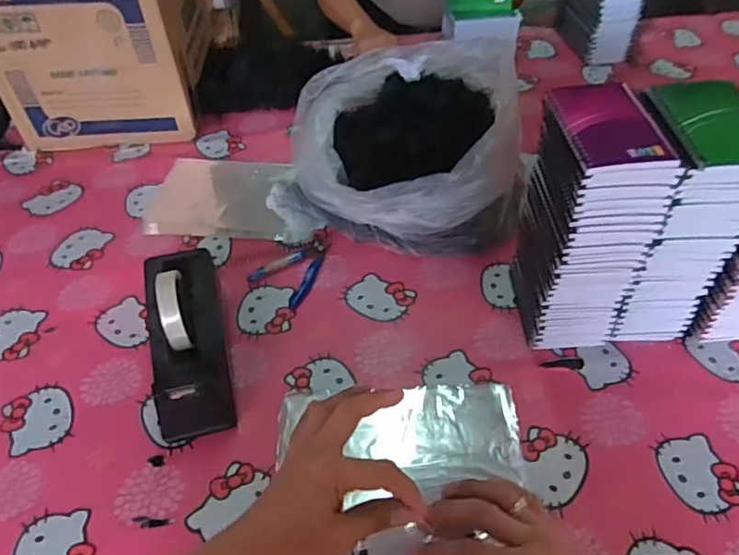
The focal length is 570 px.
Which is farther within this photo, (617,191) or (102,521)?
(102,521)

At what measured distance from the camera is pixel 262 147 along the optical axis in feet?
3.313

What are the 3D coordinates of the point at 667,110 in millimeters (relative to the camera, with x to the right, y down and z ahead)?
(284, -159, 536)

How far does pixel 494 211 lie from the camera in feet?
2.645

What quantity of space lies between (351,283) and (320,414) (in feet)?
1.241

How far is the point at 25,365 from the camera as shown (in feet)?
2.364

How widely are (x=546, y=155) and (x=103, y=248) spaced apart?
0.634m

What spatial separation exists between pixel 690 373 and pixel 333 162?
0.527 m

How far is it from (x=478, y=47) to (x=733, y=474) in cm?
65.7

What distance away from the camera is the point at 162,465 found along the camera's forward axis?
618 mm

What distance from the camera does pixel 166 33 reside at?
2.925 ft

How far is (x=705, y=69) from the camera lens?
1.151m

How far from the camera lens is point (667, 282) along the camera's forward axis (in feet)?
2.063

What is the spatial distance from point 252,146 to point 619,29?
751 millimetres

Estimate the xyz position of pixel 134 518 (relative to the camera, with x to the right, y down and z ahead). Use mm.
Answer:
(-232, 238, 581)

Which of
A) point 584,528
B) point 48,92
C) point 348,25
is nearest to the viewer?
point 584,528

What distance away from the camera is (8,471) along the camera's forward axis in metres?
0.622

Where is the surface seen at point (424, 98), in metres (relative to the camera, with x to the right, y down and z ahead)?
(0.074, -0.241, 0.768)

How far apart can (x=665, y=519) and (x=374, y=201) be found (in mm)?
476

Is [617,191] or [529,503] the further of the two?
[617,191]

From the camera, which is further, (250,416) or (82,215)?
(82,215)

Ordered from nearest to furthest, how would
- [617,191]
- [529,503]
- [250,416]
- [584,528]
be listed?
[529,503] < [617,191] < [584,528] < [250,416]

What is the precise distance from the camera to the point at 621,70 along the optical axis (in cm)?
117.7
